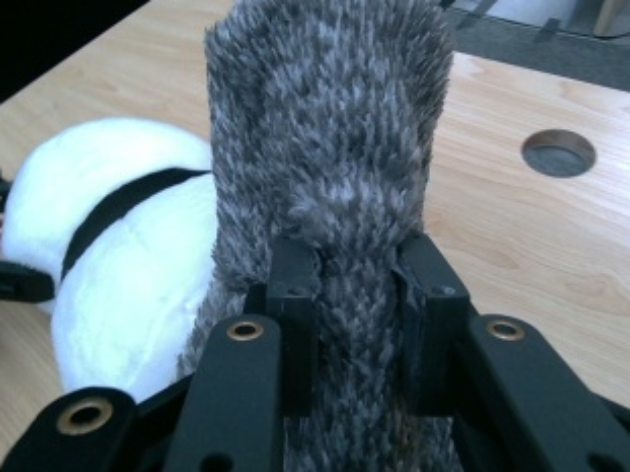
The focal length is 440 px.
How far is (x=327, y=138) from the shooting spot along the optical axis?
0.090 m

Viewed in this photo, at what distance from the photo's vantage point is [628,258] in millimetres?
268

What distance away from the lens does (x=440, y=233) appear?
0.302m

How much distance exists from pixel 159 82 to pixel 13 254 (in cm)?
29.3

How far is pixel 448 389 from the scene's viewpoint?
0.077 meters

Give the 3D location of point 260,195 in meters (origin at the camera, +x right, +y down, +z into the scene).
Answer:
(-0.012, -0.009, 0.100)

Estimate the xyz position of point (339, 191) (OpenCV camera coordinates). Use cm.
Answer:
(0.5, -0.9, 8.9)

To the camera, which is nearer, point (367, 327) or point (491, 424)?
point (491, 424)

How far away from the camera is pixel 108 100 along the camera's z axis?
47.1 cm

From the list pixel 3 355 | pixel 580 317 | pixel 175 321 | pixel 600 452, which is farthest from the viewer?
pixel 3 355

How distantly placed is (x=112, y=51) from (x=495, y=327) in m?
0.585

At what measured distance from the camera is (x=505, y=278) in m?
0.275

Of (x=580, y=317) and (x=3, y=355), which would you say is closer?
(x=580, y=317)

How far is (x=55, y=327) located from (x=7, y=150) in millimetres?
351

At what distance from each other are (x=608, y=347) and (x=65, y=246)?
0.972 ft

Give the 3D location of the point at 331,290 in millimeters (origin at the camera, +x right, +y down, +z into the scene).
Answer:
(3, 11, 86)

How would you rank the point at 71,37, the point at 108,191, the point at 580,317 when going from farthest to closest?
the point at 71,37 > the point at 580,317 > the point at 108,191

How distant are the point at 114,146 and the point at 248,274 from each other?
0.185 meters

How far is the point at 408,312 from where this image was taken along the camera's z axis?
0.267 feet

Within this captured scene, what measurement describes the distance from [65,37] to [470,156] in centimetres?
66.7

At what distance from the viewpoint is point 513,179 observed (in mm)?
317

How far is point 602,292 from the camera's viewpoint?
0.259 metres
